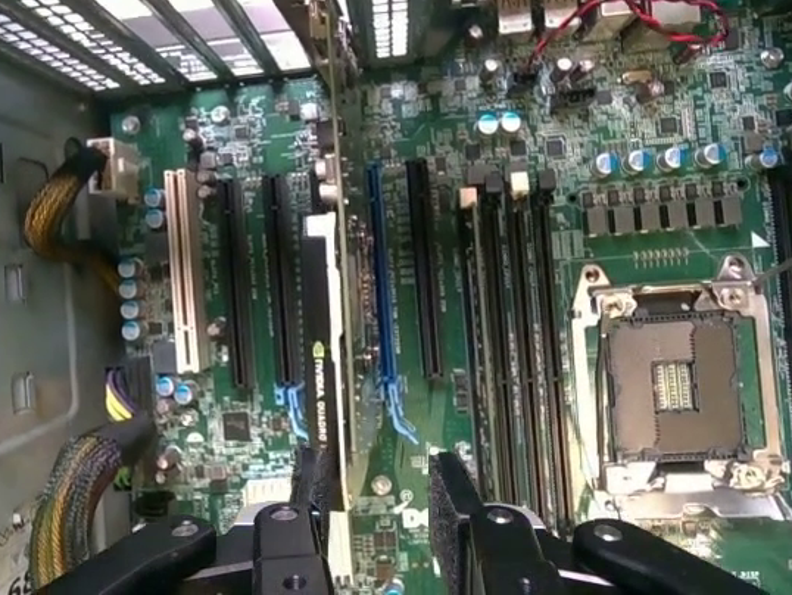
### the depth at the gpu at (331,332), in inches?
Depth: 6.7 inches.

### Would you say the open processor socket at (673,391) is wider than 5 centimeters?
yes

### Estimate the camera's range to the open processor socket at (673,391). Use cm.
Approximately 23.2 centimeters.

